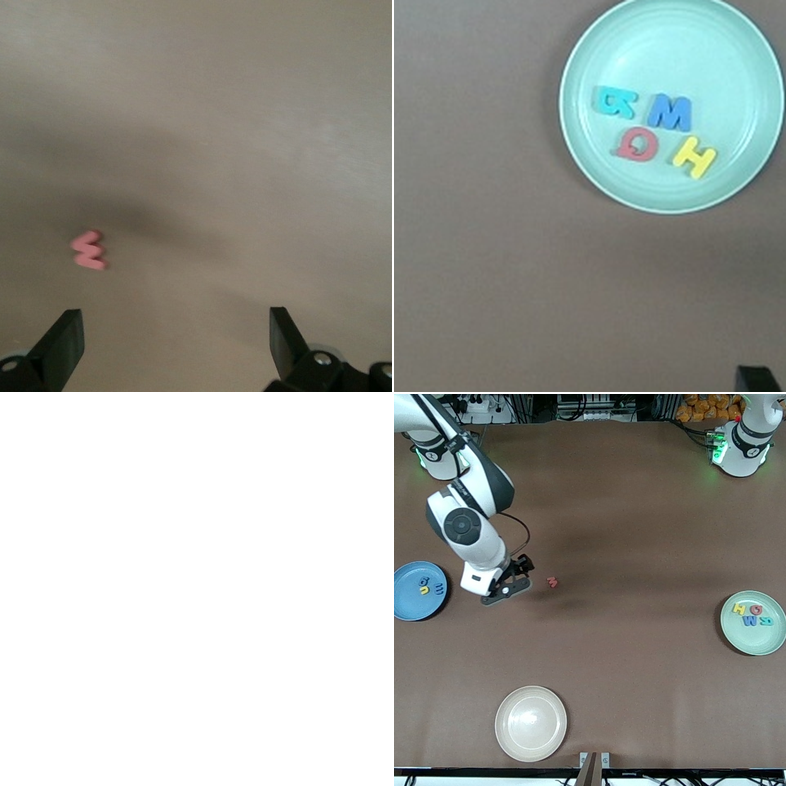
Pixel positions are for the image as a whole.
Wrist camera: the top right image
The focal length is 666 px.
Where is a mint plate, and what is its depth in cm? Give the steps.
Location: (670, 38)
Edges: (559, 102), (785, 102)
Apparent span = 785 - 559 = 226 px
Real span ≈ 20.1 cm
Distance = focal length · real span / apparent span = 666 · 20.1 / 226 = 59.2 cm
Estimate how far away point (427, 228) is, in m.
0.639
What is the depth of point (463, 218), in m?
0.637
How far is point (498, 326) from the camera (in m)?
0.652
